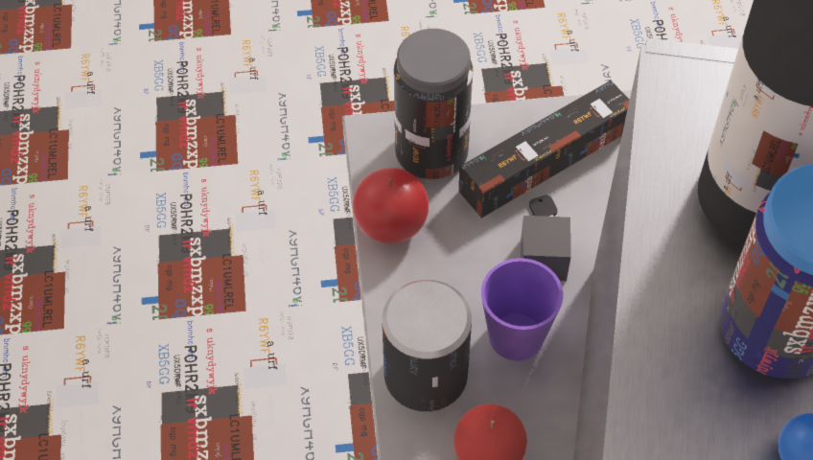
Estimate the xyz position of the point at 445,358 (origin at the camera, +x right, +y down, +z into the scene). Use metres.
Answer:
(0.032, 0.105, 1.140)

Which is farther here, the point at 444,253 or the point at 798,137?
the point at 444,253

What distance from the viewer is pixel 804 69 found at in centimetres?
77.9

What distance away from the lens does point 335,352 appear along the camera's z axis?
2212 millimetres

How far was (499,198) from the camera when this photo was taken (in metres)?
1.323

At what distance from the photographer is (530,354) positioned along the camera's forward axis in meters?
1.240

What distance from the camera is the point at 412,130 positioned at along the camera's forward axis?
4.234 feet

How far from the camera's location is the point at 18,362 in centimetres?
220.4

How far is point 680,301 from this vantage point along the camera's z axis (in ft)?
2.990

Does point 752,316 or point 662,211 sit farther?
point 662,211

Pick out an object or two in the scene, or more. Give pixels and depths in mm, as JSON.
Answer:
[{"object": "box", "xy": [544, 149], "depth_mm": 1320}, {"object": "block", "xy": [547, 242], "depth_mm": 1265}]

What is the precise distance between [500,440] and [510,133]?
357 millimetres

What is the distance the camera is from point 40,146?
242.9 cm

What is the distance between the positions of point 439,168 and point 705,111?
385 millimetres

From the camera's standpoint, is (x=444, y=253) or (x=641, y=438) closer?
(x=641, y=438)

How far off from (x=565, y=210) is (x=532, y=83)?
1190mm

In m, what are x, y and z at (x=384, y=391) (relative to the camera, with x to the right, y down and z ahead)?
(-0.019, 0.142, 1.234)

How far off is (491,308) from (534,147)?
175 mm
